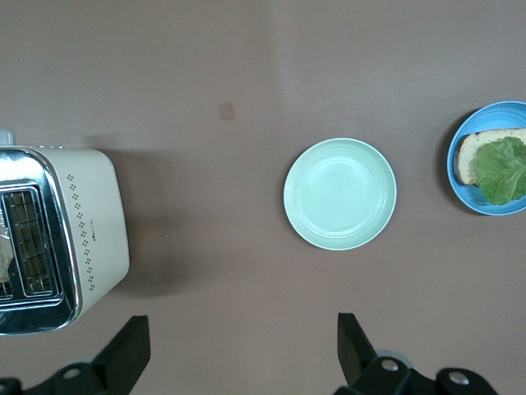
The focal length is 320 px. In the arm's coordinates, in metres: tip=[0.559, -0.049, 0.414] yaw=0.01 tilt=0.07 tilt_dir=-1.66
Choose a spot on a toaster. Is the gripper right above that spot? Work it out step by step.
Toaster: pixel (64, 255)
Where the gripper would land: (261, 198)
Gap right in the picture: about -0.255 m
Gap up in the picture: about -0.043 m
Picture right, in the arm's axes = (cos(yaw), sin(yaw)) = (cos(0.01), sin(0.01)) = (1.000, 0.010)
Picture up, in the arm's axes = (-sin(yaw), cos(yaw)) = (-0.010, 1.000)
Move = gap right * picture right + gap up * picture up = -0.255 * (1.000, 0.010) + (-0.043) * (-0.010, 1.000) = (-0.255, -0.046) m
Target = tip + move = (0.559, -0.049) + (-0.255, -0.046) = (0.304, -0.095) m
Length of the move = sqrt((-0.255)^2 + (-0.046)^2) = 0.259 m
Lined up (within 0.02 m)? 0.259 >= 0.02, so no
